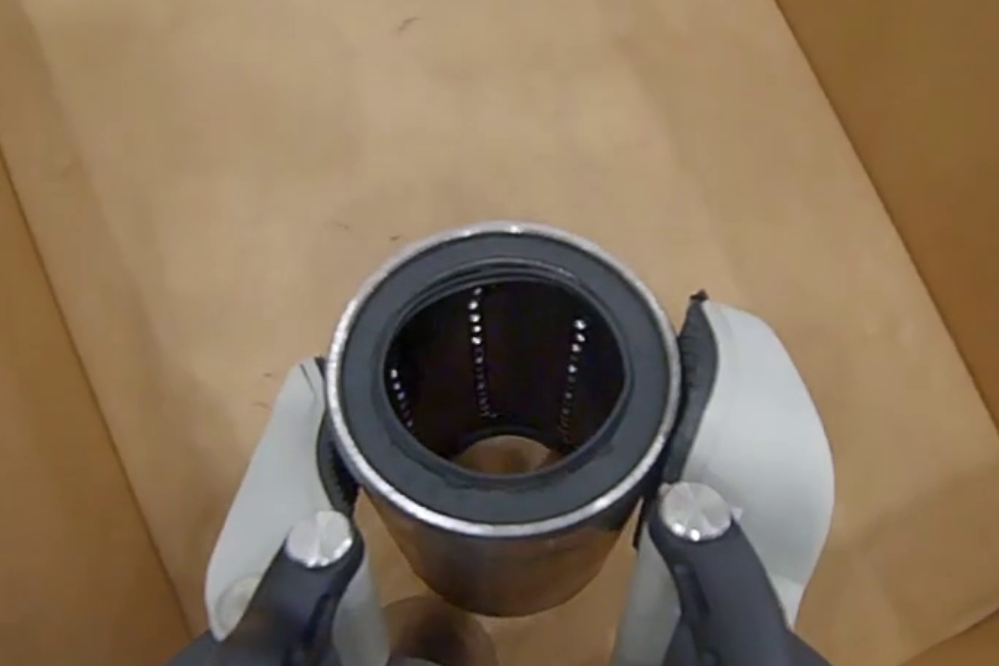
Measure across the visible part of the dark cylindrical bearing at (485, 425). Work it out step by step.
Real size ~ 5.2 cm
Edges: (371, 499), (663, 313)
Size in pixels = sqrt((663 - 371)**2 + (499 - 313)**2) = 346 px
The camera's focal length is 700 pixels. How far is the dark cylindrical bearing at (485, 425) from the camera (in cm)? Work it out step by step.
Distance from the camera = focal length * real size / size in pixels = 700 * 5.2 / 346 = 10.5 cm
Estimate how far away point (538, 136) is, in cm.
17.8
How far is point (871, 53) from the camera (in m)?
0.159
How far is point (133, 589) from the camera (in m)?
0.150
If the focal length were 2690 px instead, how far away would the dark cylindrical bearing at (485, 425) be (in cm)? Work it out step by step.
Distance from the camera = focal length * real size / size in pixels = 2690 * 5.2 / 346 = 40.4 cm
